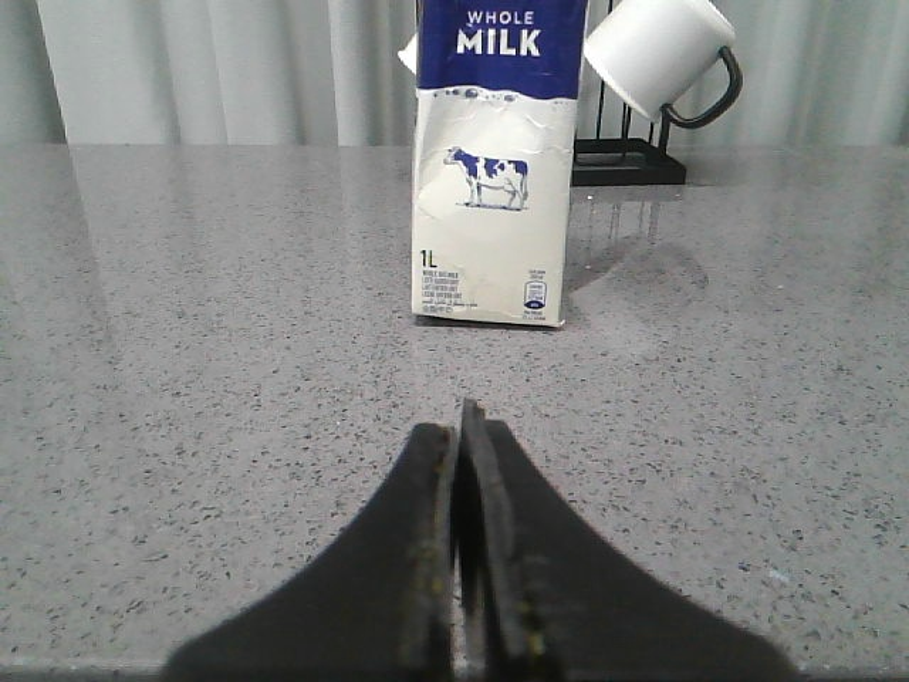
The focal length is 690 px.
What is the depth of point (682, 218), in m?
0.52
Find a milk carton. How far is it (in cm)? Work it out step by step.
Position in the image: (500, 60)
Edge pixels: (413, 152), (571, 163)
Size in pixels = sqrt((571 - 413)^2 + (163 - 152)^2) = 158 px
Real size: about 7.1 cm
Depth = focal length * real size / size in pixels = 690 * 7.1 / 158 = 31.0 cm
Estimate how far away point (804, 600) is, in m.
0.20
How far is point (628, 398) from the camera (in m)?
0.29
